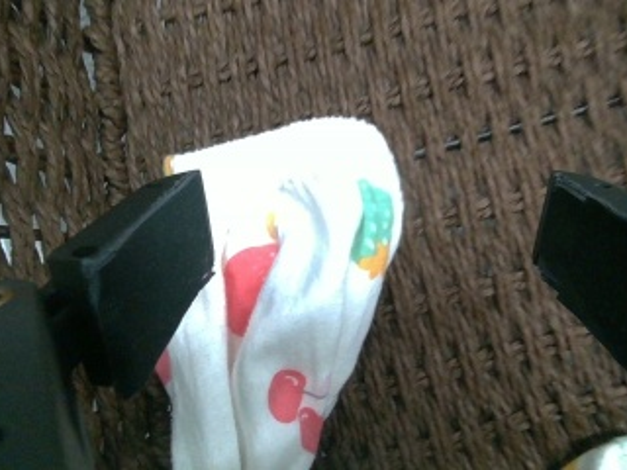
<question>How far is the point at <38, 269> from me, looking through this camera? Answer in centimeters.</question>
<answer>11.3 centimeters</answer>
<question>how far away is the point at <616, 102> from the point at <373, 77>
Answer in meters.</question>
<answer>0.088 meters</answer>
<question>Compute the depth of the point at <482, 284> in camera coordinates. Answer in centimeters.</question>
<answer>14.8 centimeters</answer>
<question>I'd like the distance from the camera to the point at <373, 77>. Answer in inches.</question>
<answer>6.1 inches</answer>
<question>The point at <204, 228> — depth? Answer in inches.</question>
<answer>3.9 inches</answer>
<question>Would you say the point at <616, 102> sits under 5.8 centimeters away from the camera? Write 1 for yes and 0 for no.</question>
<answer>0</answer>
